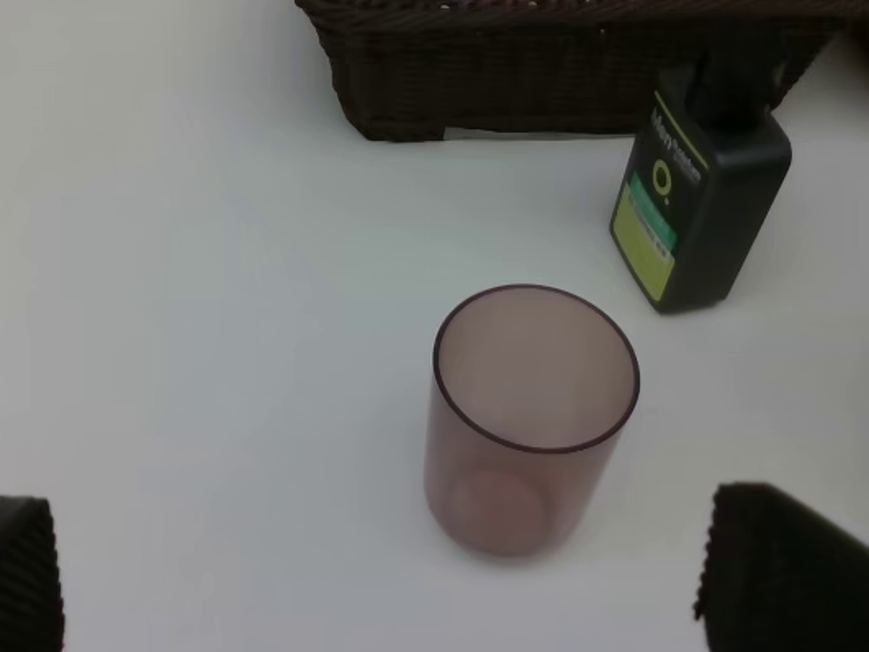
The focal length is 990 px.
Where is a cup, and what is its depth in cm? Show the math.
Location: (535, 372)
Endpoints: (522, 555), (542, 287)
Size in pixels = sqrt((542 - 522)**2 + (555 - 287)**2) = 269 px
Physical size ~ 10.0 cm
Distance from the camera = focal length * physical size / size in pixels = 990 * 10.0 / 269 = 36.8 cm
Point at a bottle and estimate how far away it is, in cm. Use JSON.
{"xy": [711, 159], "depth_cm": 39.1}
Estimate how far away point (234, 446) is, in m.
0.410
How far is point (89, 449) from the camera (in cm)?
40.7
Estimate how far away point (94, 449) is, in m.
0.407
